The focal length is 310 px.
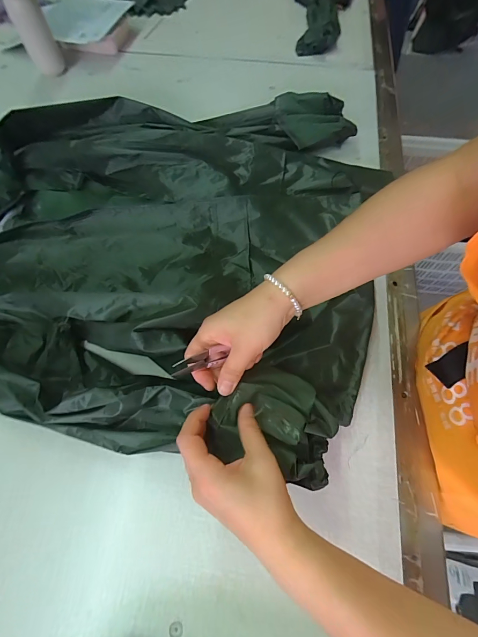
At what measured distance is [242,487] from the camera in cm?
24.3

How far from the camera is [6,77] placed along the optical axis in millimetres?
781

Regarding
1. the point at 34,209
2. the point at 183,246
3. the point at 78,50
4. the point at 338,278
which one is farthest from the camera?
the point at 78,50

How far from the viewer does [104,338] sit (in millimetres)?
410

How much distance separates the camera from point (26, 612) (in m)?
0.33

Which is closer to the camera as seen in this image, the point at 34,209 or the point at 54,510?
the point at 54,510

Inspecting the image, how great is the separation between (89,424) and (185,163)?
1.469ft

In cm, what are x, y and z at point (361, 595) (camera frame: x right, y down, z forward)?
(8.3, 18.6, 20.8)

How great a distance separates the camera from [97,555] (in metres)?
0.35

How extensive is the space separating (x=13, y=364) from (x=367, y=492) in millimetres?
479

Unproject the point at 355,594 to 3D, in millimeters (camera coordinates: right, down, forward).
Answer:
(79, 186, 209)

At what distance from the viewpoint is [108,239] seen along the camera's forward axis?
0.51 metres

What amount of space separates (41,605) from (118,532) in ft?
0.32

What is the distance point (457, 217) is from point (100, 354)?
1.486 feet

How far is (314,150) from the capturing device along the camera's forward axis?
0.62 m

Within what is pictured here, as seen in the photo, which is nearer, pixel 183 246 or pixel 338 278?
pixel 338 278

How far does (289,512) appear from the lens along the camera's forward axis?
0.24 m

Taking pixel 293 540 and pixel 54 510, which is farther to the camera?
pixel 54 510

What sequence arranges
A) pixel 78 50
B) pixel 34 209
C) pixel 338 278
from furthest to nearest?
pixel 78 50 → pixel 34 209 → pixel 338 278

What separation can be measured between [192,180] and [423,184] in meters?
0.39

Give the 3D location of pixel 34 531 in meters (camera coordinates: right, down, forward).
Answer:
(-0.236, 0.246, 0.364)

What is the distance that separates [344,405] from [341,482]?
0.308 ft

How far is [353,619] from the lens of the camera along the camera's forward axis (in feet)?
0.67
